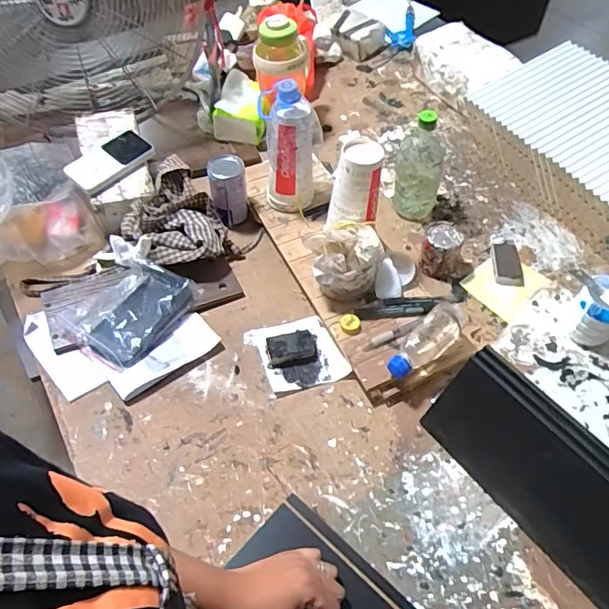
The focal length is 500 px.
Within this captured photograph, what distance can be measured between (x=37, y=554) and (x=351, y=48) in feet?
4.524

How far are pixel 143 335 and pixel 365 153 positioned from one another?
1.432 ft

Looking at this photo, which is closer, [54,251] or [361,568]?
[361,568]

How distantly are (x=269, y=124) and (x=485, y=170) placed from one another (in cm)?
50.8

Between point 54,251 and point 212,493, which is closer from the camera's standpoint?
point 212,493

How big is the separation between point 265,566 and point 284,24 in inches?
37.56

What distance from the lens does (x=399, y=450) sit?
70.4 centimetres

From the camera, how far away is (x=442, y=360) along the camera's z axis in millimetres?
778

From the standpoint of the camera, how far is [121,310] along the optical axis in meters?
0.794

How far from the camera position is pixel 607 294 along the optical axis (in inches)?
25.37

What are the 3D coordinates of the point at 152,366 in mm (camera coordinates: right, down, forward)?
(-231, 94, 755)

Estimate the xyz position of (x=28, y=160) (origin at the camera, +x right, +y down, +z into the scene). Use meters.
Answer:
(-0.520, -0.271, 0.936)

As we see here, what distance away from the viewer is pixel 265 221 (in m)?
0.944

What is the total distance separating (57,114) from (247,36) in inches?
20.24

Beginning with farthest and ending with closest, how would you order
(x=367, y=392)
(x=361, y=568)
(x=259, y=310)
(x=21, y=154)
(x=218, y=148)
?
(x=218, y=148), (x=21, y=154), (x=259, y=310), (x=367, y=392), (x=361, y=568)

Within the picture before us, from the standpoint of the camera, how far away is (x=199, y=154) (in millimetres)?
1096

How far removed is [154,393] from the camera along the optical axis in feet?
2.406

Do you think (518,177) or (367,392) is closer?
(367,392)

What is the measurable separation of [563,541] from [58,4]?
3.743 feet

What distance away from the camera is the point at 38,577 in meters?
0.230

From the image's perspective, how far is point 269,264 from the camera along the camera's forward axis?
922 mm

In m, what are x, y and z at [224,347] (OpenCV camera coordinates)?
(-0.128, 0.068, 0.795)

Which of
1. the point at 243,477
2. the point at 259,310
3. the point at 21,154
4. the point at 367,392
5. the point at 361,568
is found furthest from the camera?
the point at 21,154
